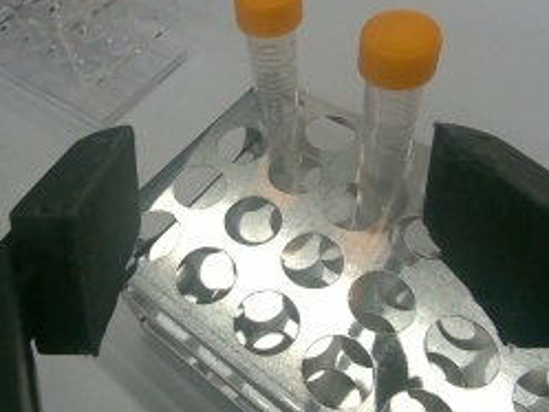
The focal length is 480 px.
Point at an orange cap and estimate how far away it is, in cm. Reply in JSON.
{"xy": [400, 36], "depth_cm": 12.2}
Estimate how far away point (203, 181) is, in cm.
16.8
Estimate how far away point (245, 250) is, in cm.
14.9
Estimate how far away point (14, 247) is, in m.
0.07
